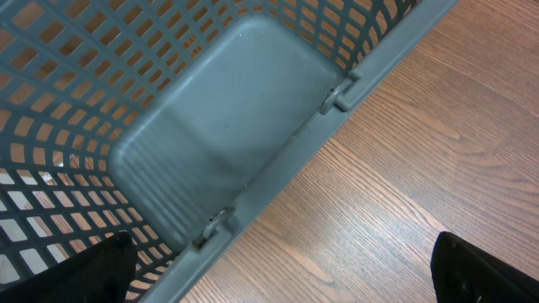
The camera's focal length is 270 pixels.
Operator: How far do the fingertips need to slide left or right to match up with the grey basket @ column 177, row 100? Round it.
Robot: Probably 15 centimetres to the left.
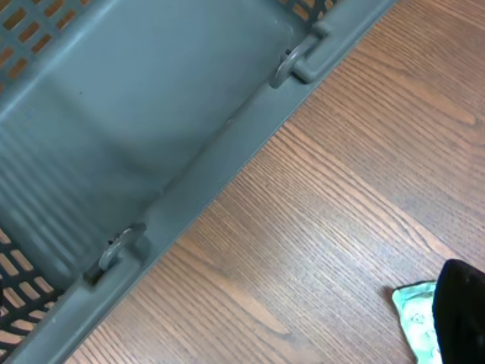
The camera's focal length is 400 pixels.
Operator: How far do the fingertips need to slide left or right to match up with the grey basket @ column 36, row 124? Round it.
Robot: Probably 18 centimetres to the left.
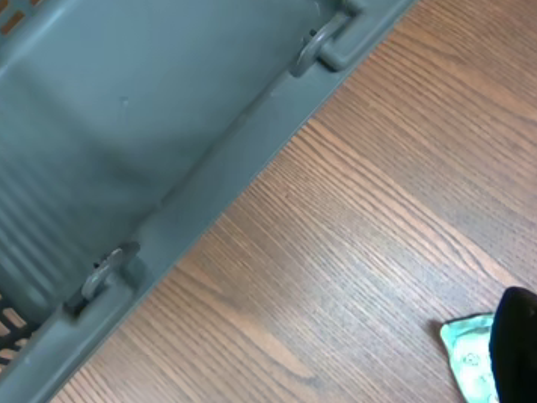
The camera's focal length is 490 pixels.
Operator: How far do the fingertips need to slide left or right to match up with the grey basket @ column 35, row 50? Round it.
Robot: Probably 15 centimetres to the left.
